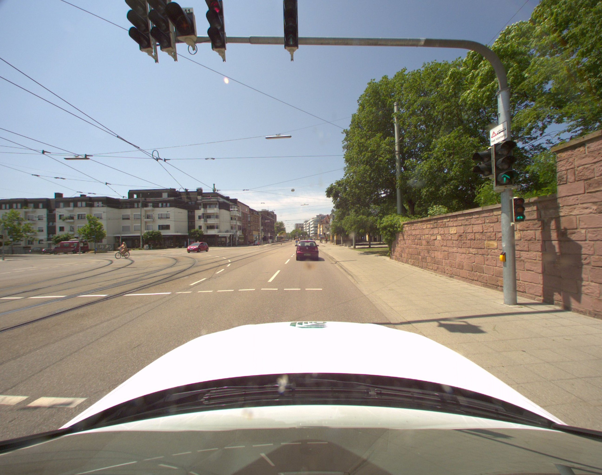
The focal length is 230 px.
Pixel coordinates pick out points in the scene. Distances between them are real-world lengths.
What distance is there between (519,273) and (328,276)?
5.69 m

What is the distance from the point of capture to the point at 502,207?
456cm

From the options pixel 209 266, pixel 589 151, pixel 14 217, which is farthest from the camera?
pixel 14 217

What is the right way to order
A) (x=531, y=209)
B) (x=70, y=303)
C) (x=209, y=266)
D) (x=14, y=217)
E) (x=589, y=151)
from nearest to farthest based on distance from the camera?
(x=589, y=151), (x=531, y=209), (x=70, y=303), (x=209, y=266), (x=14, y=217)

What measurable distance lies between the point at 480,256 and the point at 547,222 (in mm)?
1932

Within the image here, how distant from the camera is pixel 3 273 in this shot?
14.5m

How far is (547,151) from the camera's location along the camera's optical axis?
422cm

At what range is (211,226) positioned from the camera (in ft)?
218

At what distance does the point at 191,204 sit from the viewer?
61624 millimetres

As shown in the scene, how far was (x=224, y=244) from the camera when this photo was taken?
62.6 meters

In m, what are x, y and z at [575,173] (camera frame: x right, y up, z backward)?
(4.62, 1.05, -3.85)

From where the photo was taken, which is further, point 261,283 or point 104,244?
point 104,244

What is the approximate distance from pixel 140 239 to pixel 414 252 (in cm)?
5590

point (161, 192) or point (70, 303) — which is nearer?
point (70, 303)

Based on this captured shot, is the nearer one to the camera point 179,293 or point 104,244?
point 179,293

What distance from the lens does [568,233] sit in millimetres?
3996

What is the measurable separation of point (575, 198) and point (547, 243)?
3.07 ft

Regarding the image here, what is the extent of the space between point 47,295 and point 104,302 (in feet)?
10.6

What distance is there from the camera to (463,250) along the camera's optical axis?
681 cm

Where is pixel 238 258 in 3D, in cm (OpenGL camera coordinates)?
(-626, -203, -2128)

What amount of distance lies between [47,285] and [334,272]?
11.9 meters

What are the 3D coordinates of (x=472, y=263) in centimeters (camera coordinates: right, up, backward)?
(479, -76, -646)

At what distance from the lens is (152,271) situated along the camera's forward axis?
12802 millimetres
